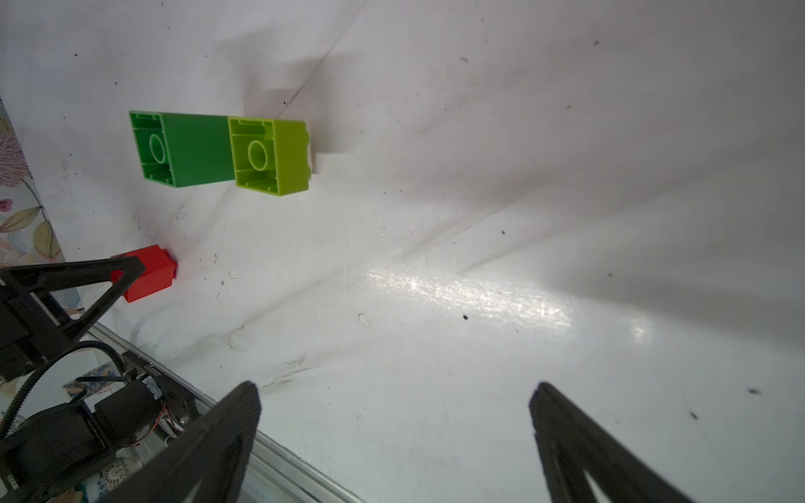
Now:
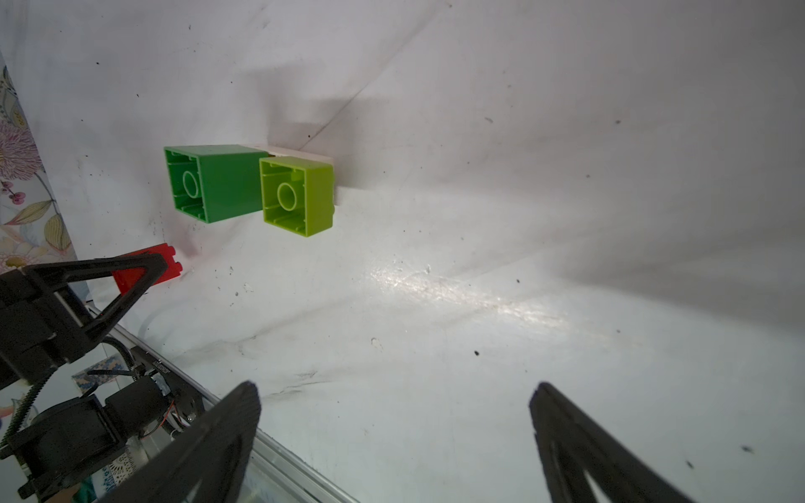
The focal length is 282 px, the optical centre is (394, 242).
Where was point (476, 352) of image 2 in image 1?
[464, 316]
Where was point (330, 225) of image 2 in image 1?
[305, 187]
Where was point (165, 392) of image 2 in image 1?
[157, 396]
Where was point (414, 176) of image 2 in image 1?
[392, 131]
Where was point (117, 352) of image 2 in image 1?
[109, 359]
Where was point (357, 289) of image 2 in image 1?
[341, 262]
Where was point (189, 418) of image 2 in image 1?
[182, 421]
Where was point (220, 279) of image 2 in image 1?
[206, 269]
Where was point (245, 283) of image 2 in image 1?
[230, 271]
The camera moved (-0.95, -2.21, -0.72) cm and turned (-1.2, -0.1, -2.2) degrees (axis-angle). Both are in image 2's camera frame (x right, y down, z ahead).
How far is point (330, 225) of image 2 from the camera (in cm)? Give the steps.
Match in image 1: (305, 187)
Lens distortion: small
Without the rotation = (305, 187) rotated by (1.2, 0.1, 2.2) degrees = (307, 177)
Parallax in y = 177 - 225 = -48 px
Pixels from centre = 177 - 242 = -65 px
Depth = (focal length * move down - pixels from centre * move ahead) / parallax = (282 * (-2.21) - (-65) * (-0.72)) / (-48) = (-623.22 - 46.8) / (-48) = -670.02 / (-48) = 14.0 cm
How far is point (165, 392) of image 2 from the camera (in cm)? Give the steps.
Match in image 1: (157, 396)
Lens distortion: small, but non-square pixels can throw off triangulation
Depth: about 42.4 cm
